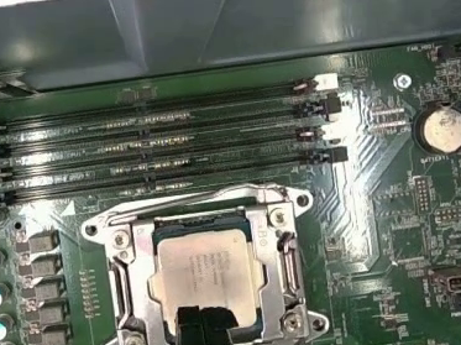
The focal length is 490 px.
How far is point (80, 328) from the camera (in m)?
0.216
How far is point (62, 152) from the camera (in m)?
0.215
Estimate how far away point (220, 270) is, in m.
0.209
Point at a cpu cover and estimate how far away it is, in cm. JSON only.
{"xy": [136, 265], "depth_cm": 21.0}
